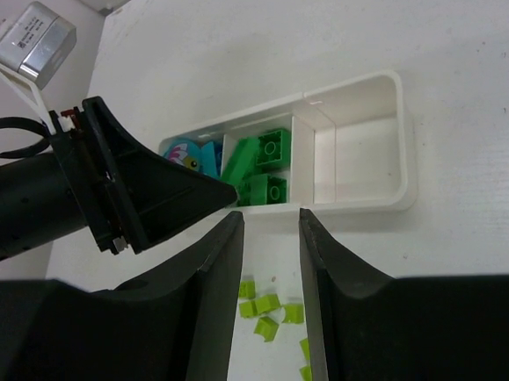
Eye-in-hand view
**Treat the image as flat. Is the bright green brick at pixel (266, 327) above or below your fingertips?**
Below.

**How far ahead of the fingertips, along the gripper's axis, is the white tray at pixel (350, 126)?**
15.7 centimeters.

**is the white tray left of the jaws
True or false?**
False.

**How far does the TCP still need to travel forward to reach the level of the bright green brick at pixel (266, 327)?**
1.3 centimeters.

